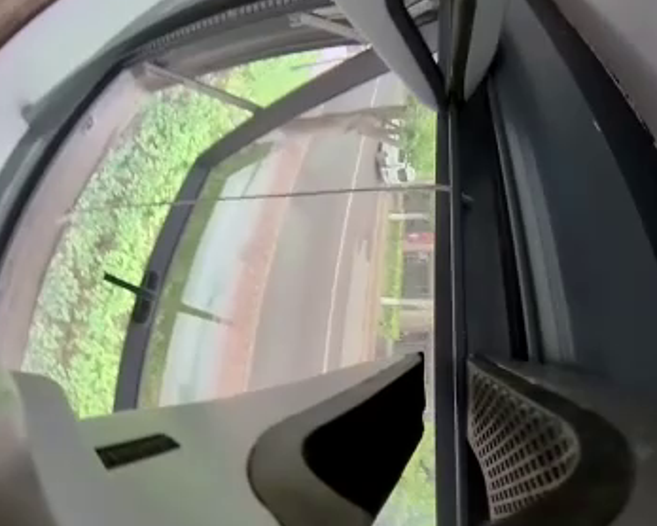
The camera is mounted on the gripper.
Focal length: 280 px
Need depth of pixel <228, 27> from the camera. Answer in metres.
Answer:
0.431
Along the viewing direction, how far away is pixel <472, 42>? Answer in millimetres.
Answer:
112
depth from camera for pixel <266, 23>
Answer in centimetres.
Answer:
41.3
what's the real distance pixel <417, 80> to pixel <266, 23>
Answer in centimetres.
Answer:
43.8
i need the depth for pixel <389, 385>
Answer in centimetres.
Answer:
9.2
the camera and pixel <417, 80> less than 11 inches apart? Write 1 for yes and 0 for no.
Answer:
1
